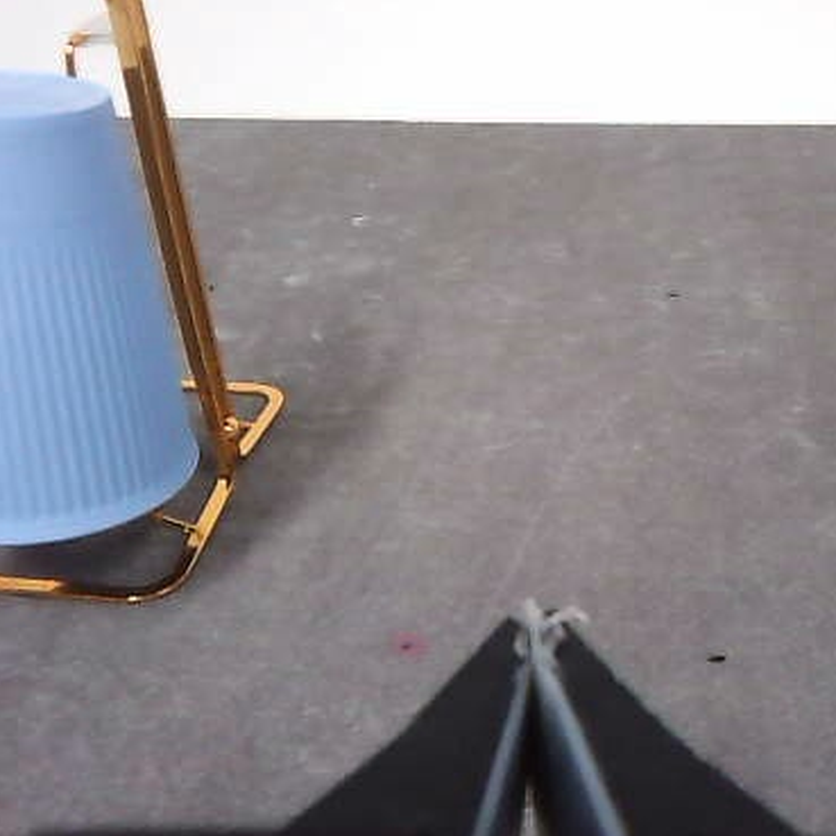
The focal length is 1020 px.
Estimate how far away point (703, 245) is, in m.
0.54
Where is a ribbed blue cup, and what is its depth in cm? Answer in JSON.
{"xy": [35, 413], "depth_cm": 25.8}
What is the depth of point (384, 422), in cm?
39.5
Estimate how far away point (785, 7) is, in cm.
68.8
